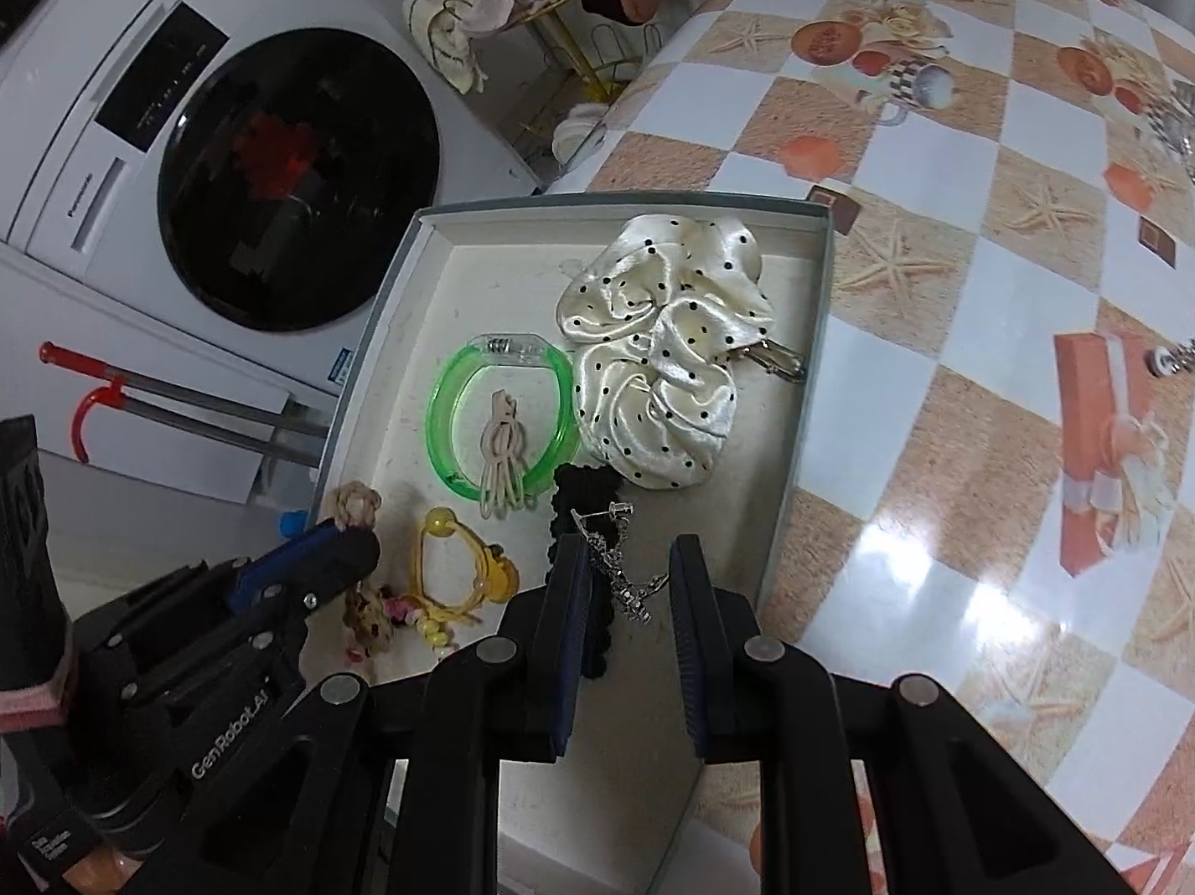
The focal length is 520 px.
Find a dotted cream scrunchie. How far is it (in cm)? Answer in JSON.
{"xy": [669, 321], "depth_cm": 16.0}
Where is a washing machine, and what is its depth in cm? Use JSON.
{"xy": [278, 178], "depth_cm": 57.3}
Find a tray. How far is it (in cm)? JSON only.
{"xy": [590, 825], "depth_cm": 16.7}
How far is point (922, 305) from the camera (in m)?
0.177
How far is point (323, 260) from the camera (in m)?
0.711
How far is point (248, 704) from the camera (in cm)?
8.7
